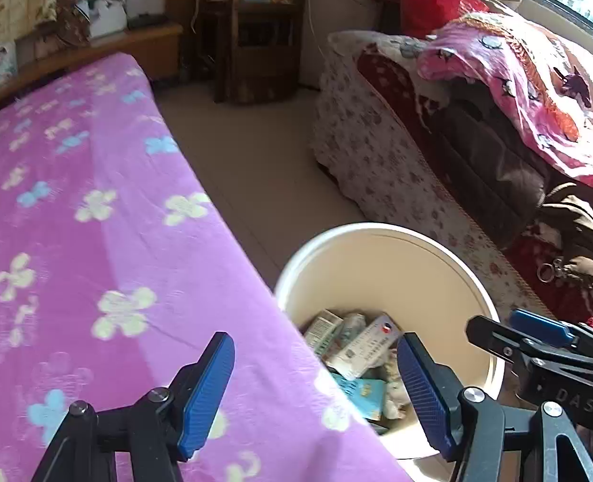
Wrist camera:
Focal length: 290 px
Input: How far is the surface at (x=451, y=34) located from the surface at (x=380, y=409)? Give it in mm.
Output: 704 mm.
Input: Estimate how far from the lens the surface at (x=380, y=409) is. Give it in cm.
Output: 36.4 cm.
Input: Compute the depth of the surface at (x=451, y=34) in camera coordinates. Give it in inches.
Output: 16.6 in.
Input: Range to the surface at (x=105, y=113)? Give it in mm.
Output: 301 mm.
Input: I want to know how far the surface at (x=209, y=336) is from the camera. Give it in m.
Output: 0.150 m.
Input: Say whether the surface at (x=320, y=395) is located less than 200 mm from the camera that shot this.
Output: Yes.
